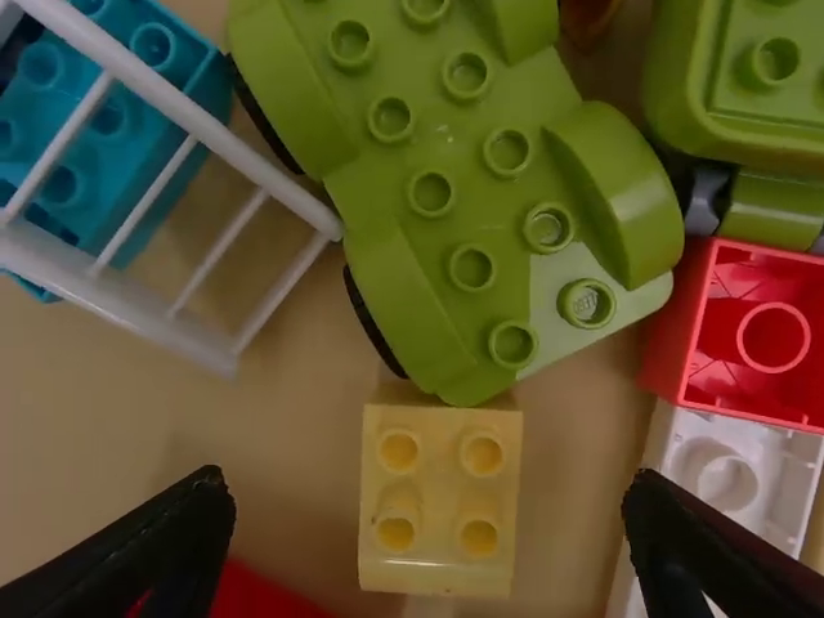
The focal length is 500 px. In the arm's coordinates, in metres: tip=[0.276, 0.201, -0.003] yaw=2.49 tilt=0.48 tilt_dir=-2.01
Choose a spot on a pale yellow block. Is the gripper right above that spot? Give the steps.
Pale yellow block: at (439, 498)
Going straight down, the gripper lands at: (429, 482)
Offset right in the picture ≈ 0.002 m
Offset up in the picture ≈ -0.003 m
Picture right, in the arm's axes = (cos(yaw), sin(yaw)) = (cos(2.49), sin(2.49)) = (-0.795, 0.606)
Picture up, in the arm's axes = (-sin(yaw), cos(yaw)) = (-0.606, -0.795)
Move = offset right × picture right + offset up × picture up = 0.002 × (-0.795, 0.606) + (-0.003) × (-0.606, -0.795) = (0.000, 0.004) m
New position = tip + move = (0.276, 0.201) + (0.000, 0.004) = (0.276, 0.205) m
Length of the move = √(0.000² + 0.004²) = 0.004 m
Lined up (within 0.02 m)? 0.004 < 0.02, so yes
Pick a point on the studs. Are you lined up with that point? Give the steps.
Studs: at (480, 453)
Going straight down, the gripper lands at: (429, 482)
Offset right in the picture ≈ 0.011 m
Offset up in the picture ≈ 0.006 m
Picture right, in the arm's axes = (cos(yaw), sin(yaw)) = (cos(2.49), sin(2.49)) = (-0.795, 0.606)
Picture up, in the arm's axes = (-sin(yaw), cos(yaw)) = (-0.606, -0.795)
Move = offset right × picture right + offset up × picture up = 0.011 × (-0.795, 0.606) + 0.006 × (-0.606, -0.795) = (-0.012, 0.002) m
New position = tip + move = (0.276, 0.201) + (-0.012, 0.002) = (0.264, 0.203) m
Length of the move = √((-0.012)² + 0.002²) = 0.012 m
Lined up (within 0.02 m)? 0.012 < 0.02, so yes
